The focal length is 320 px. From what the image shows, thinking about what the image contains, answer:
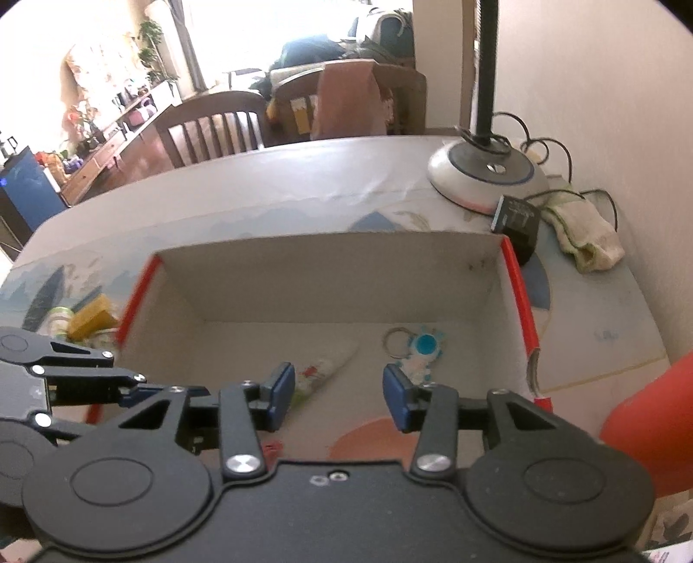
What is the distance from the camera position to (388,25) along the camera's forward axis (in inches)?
51.53

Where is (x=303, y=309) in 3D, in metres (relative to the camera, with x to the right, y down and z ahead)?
(-0.032, 0.012, 0.282)

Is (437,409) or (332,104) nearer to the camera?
(437,409)

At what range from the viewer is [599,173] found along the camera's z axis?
365mm

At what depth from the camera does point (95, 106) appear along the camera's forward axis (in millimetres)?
2168

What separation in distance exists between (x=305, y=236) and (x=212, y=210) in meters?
0.291

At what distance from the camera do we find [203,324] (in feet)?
1.022

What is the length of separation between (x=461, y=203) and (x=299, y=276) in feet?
0.788

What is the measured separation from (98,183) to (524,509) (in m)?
3.527

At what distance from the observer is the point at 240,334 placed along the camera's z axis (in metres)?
0.300

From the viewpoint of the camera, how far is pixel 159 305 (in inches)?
9.34

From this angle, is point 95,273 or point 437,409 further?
point 95,273

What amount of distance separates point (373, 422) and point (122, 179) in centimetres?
336.3

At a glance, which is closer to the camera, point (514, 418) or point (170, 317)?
point (514, 418)

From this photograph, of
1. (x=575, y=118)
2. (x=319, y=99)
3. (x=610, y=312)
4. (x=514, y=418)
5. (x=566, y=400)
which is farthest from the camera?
(x=319, y=99)

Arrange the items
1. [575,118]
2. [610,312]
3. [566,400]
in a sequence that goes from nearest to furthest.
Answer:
[566,400] → [610,312] → [575,118]

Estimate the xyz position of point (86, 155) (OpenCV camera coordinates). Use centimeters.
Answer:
(-241.3, -133.5, 213.9)

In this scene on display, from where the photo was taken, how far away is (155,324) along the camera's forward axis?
23.2 cm

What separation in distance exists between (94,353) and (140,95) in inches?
170.68

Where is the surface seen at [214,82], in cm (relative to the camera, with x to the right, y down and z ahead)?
(-185.4, -314.4, 372.1)

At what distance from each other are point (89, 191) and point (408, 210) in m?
3.199

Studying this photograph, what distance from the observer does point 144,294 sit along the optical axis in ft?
0.718

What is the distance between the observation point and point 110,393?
0.129 metres
